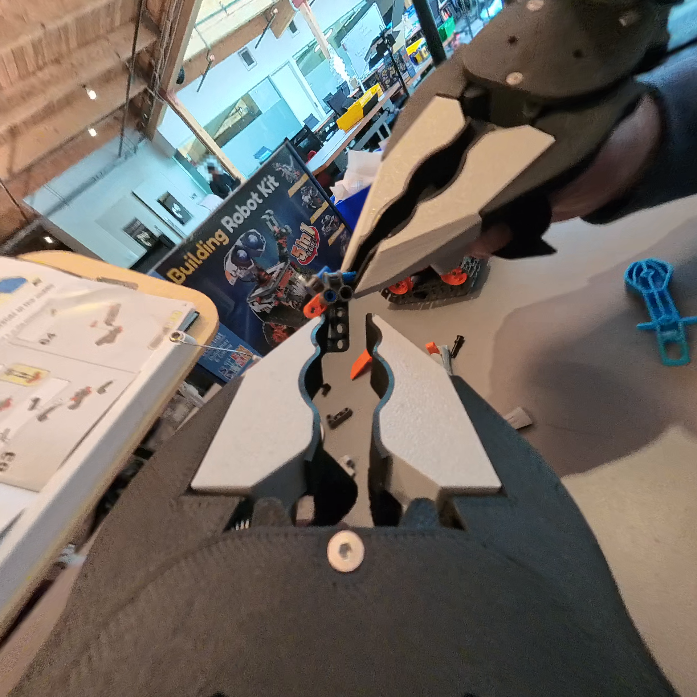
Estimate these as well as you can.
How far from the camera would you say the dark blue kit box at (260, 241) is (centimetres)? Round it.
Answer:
41 cm
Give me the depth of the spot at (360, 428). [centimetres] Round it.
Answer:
31 cm
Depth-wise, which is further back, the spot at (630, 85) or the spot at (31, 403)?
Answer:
the spot at (31, 403)
